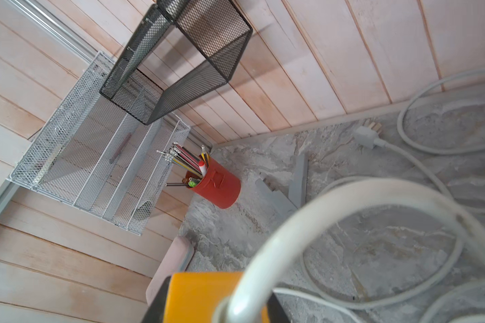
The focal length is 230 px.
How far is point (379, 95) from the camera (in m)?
0.423
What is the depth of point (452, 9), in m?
0.291
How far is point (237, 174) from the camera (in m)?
0.633
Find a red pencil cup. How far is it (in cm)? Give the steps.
Location: (218, 187)
Edge pixels: (209, 200), (227, 170)
Size in pixels = √((227 - 209)² + (200 - 170)²) = 35 px
True size ≈ 8.4 cm
Depth = focal length · true size / size in pixels = 230 · 8.4 / 35 = 55.2 cm
